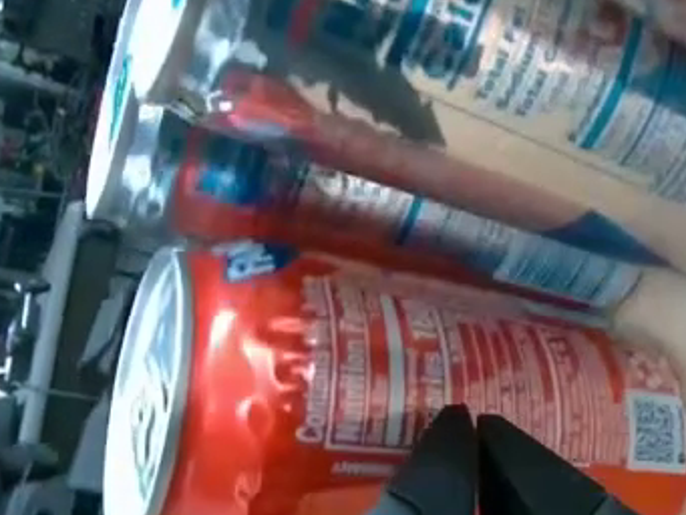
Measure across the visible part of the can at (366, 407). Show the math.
Physical span ≈ 12.2 cm
Edge pixels: (111, 407), (682, 407)
Apparent span = 682 - 111 = 571 px
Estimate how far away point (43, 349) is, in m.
0.814
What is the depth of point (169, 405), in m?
0.102
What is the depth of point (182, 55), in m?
0.083
